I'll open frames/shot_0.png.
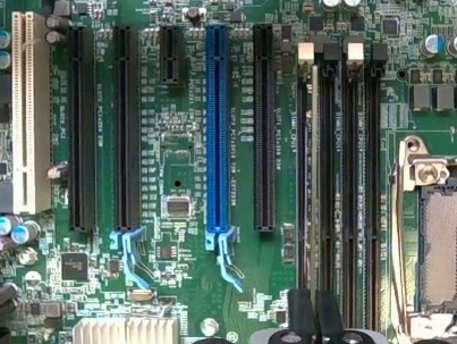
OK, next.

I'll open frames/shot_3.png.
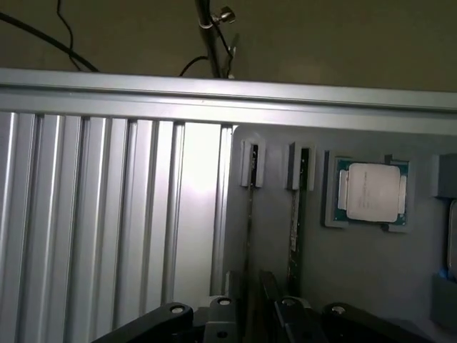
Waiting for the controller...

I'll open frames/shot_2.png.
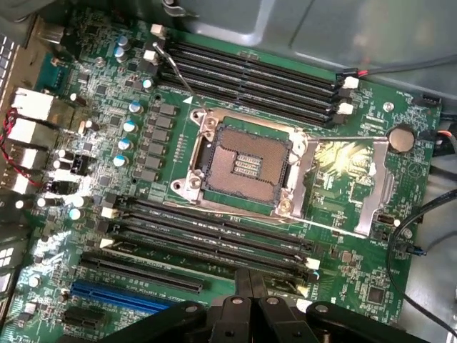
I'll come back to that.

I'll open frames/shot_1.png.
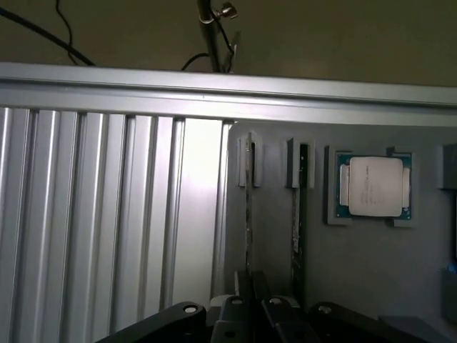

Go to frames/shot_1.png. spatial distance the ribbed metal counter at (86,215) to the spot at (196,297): 110 millimetres
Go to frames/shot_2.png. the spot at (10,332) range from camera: 201 millimetres
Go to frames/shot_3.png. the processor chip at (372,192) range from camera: 205 millimetres
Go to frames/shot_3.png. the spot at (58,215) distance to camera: 232 millimetres
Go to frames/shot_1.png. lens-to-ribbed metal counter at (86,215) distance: 227 millimetres
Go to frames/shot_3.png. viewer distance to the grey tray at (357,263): 216 millimetres
